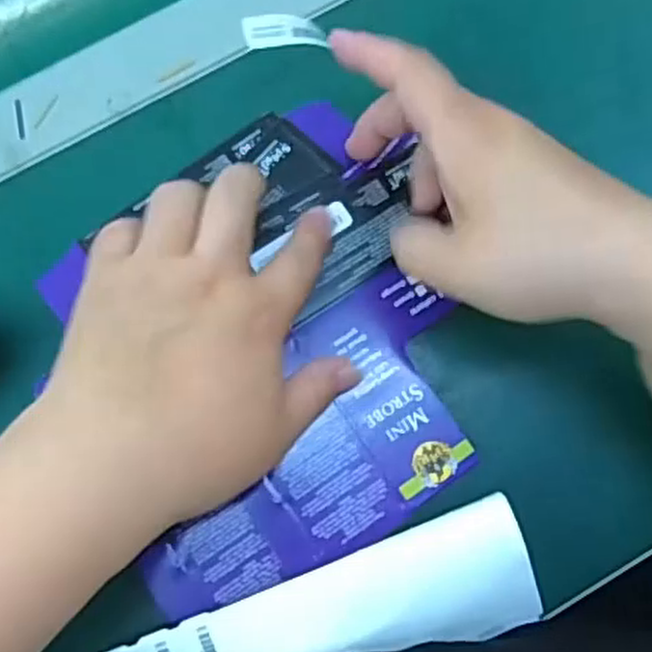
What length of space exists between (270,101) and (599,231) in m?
0.177

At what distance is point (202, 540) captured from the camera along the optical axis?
1.038 ft

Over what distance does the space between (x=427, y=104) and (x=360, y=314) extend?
3.92 inches

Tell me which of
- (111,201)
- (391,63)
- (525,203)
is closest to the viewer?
(525,203)

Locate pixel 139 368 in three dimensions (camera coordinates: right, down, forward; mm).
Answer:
(-63, 14, 256)

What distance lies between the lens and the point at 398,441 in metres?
0.329

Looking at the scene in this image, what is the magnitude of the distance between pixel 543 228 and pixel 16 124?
25.7 centimetres

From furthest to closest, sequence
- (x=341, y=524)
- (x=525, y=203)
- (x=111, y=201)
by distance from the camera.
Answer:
(x=111, y=201) → (x=341, y=524) → (x=525, y=203)

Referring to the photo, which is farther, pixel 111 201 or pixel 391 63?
pixel 111 201

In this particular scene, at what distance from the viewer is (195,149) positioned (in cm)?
36.5

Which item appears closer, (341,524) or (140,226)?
(140,226)

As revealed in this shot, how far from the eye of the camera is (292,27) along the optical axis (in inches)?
12.85

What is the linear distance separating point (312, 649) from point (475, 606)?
6.3 centimetres

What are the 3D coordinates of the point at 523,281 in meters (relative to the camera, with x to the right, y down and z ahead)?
(0.070, -0.016, 0.267)

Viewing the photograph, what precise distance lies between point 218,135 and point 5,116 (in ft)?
0.345

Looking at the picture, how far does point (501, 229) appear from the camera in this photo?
0.266 metres

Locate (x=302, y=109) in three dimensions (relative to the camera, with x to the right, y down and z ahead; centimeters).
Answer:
(-1.1, -10.4, 36.4)

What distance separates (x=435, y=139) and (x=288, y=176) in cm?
9.5

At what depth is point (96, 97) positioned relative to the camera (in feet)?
1.219

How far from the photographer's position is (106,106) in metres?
0.371

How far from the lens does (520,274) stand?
0.267 metres

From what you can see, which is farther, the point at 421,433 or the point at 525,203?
the point at 421,433

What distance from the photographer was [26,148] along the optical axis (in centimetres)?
36.8
